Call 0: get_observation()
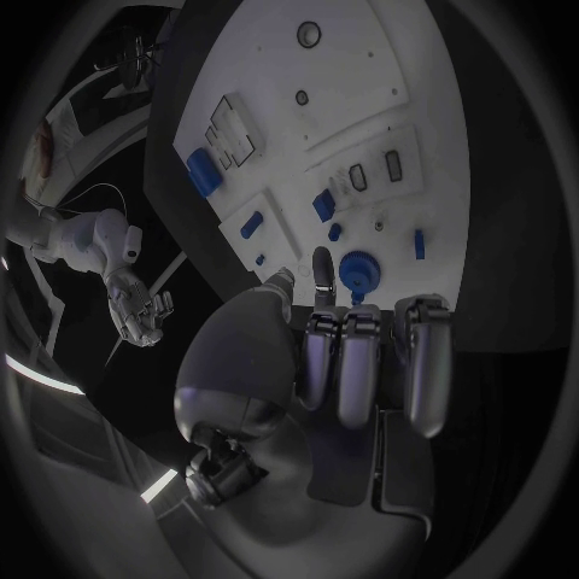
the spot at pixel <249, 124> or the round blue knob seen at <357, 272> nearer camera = The spot at pixel <249, 124>.
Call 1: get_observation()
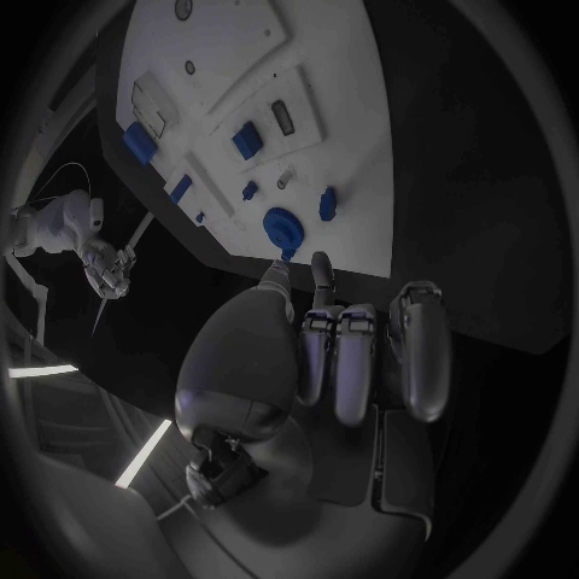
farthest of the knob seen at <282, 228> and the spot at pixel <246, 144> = The knob seen at <282, 228>.
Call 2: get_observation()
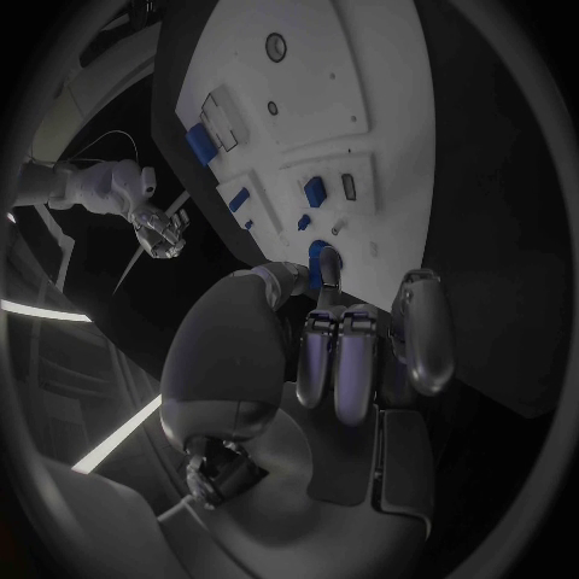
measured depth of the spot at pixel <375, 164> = 11 cm.
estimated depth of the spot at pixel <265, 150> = 18 cm.
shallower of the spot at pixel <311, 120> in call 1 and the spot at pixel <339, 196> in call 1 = The spot at pixel <311, 120> in call 1.
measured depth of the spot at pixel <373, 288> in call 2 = 24 cm.
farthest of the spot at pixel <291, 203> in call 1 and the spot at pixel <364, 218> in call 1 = The spot at pixel <291, 203> in call 1.
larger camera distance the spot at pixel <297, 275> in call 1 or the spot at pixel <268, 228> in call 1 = The spot at pixel <297, 275> in call 1.
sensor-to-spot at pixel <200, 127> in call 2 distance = 20 cm.
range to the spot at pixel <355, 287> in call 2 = 27 cm.
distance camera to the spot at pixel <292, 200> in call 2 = 22 cm.
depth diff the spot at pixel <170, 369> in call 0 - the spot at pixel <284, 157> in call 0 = 77 cm.
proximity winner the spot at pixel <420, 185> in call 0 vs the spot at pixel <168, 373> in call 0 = The spot at pixel <420, 185> in call 0.
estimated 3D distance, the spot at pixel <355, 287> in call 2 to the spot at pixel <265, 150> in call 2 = 22 cm.
